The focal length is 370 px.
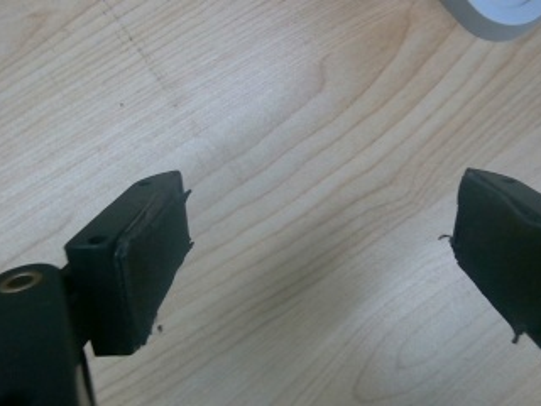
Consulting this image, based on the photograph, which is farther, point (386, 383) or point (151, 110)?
point (151, 110)

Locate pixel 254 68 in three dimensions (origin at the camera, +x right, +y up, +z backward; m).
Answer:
(-0.007, 0.063, -0.173)

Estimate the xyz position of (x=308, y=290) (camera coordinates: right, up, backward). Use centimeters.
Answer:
(1.6, -3.7, -15.4)

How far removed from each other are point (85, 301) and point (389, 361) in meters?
0.121

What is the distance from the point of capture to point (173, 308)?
6.09 inches

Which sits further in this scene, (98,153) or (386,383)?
(98,153)

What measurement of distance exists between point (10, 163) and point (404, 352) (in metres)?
0.188

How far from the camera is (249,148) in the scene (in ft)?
0.544

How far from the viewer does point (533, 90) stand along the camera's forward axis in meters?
0.166

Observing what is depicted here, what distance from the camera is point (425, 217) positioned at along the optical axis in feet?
0.516

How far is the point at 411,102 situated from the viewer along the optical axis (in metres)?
0.167

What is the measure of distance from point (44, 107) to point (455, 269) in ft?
0.646

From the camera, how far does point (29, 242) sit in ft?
0.532

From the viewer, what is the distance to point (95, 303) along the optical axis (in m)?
0.074

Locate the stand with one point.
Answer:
(501, 14)

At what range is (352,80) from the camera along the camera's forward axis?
17.0 centimetres

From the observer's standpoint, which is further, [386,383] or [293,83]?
[293,83]

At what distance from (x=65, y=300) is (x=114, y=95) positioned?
130 mm
